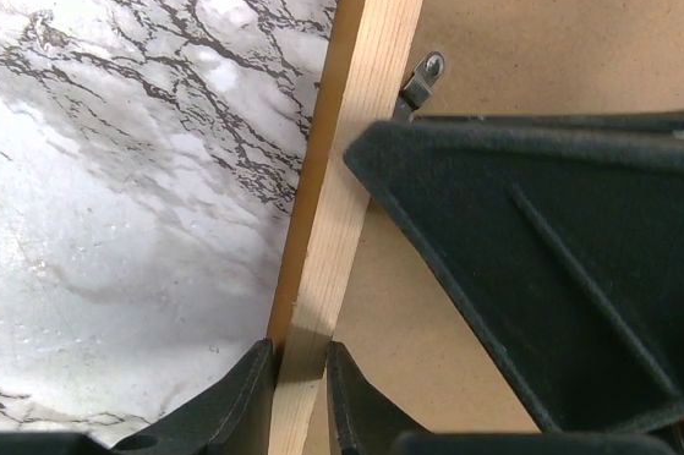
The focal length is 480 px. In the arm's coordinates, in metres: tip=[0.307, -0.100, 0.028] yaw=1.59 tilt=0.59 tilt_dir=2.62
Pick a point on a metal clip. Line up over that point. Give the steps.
Metal clip: at (416, 91)
Where the gripper would land: (299, 352)
Gap right in the picture ≈ 0.034 m
Gap up in the picture ≈ 0.075 m
Picture right, in the arm's axes = (cos(yaw), sin(yaw)) = (cos(1.59), sin(1.59)) = (-0.019, 1.000)
Picture up, in the arm's axes = (-sin(yaw), cos(yaw)) = (-1.000, -0.019)
Move = gap right · picture right + gap up · picture up = 0.034 · (-0.019, 1.000) + 0.075 · (-1.000, -0.019) = (-0.076, 0.033) m
Target = tip + move = (0.307, -0.100) + (-0.076, 0.033) = (0.231, -0.067) m
Distance to move = √((-0.076)² + 0.033²) = 0.083 m
Lined up before moving (within 0.02 m)? 0.083 ≥ 0.02, so no
